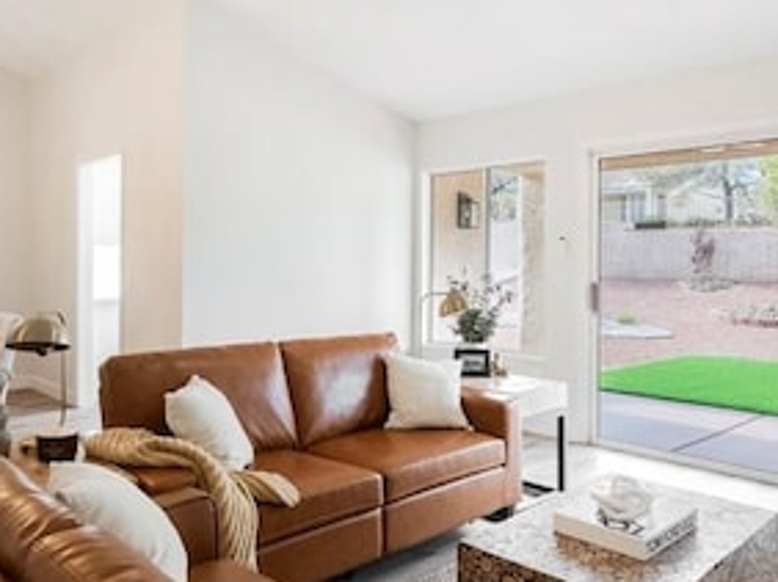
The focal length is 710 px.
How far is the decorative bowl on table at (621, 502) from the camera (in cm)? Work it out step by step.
Endpoints: (592, 501), (653, 501)
Physical span ~ 19.1 cm
Apparent span = 653 - 592 = 61 px
Depth = focal length * physical span / apparent span = 710 * 19.1 / 61 = 222.3 cm
